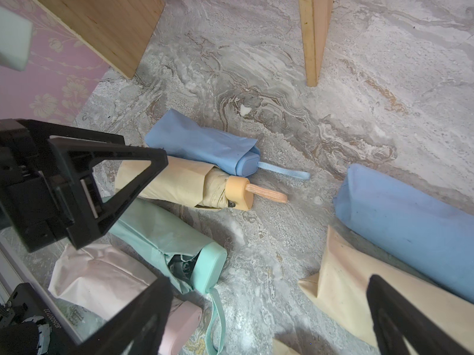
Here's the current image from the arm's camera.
Moving straight along its axis, the tool tip reaches the level of the stubby mint handle at (x=215, y=297) after 0.084 metres.
To center the stubby mint handle at (x=215, y=297) on the tool axis, the gripper moves 0.059 metres left and 0.135 metres down.
